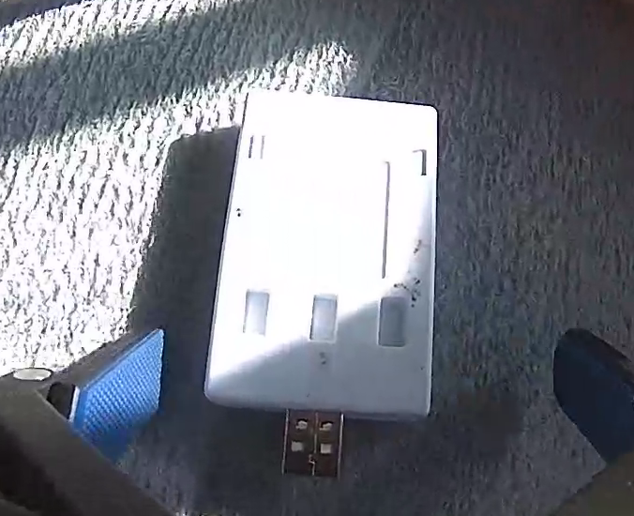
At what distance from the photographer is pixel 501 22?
0.687 feet

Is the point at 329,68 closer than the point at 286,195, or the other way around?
the point at 286,195

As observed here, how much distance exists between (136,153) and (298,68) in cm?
5.1

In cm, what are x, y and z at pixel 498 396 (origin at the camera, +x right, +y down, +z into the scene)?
(4.4, 3.5, 16.9)

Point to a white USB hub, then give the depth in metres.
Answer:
[328, 254], 0.133 metres

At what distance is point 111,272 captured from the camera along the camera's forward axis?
0.160 metres

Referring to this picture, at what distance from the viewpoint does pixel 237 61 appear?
0.186 m

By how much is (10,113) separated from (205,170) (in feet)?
0.174

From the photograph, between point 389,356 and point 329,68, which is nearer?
point 389,356

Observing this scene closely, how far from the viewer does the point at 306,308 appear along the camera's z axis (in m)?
0.130

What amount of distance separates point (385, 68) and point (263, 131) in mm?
71

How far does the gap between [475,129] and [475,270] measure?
4.2 cm

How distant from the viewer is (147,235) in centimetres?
16.6

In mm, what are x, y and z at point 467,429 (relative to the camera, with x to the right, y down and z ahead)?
(36, 42, 166)

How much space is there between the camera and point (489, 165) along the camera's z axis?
0.190 m

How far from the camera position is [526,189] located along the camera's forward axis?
190 millimetres

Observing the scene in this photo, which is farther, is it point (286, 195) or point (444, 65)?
point (444, 65)

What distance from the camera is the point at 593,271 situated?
0.186m
